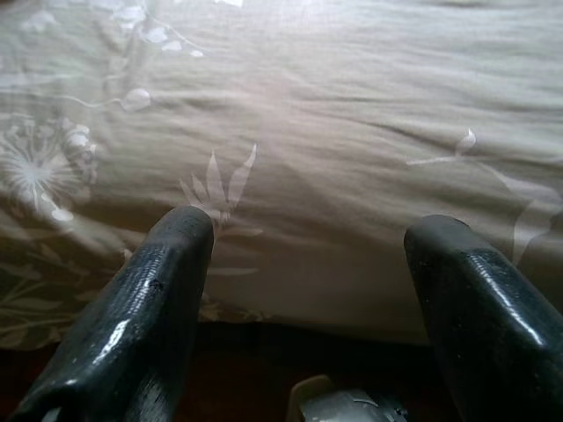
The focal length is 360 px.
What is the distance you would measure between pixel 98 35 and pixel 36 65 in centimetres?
5.4

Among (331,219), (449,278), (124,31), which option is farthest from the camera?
(124,31)

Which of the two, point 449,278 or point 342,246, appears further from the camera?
point 342,246

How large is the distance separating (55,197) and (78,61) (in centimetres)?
12.0

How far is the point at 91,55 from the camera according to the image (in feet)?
0.94

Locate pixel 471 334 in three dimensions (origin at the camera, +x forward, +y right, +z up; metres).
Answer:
(0.067, 0.036, -0.024)

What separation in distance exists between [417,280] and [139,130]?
0.22 meters

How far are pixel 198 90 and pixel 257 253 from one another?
0.423 feet

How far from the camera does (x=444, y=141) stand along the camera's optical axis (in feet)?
0.76

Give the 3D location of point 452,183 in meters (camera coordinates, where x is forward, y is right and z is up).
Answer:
(0.223, 0.107, 0.016)

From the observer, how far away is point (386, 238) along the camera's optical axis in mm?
223

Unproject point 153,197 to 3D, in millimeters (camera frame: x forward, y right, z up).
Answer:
(232, -84, 8)

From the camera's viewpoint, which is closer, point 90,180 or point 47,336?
point 90,180

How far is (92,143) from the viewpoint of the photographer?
0.25 metres

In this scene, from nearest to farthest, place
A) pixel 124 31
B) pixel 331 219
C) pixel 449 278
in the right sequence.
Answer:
pixel 449 278, pixel 331 219, pixel 124 31

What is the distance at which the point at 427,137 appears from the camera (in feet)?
0.77

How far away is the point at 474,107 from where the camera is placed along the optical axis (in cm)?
24.5

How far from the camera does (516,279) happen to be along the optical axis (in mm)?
64

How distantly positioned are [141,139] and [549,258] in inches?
10.84

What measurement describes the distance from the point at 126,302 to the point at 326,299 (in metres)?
0.21

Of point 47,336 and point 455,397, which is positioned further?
point 47,336

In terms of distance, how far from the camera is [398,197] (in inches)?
8.77

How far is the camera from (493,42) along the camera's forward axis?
280 mm
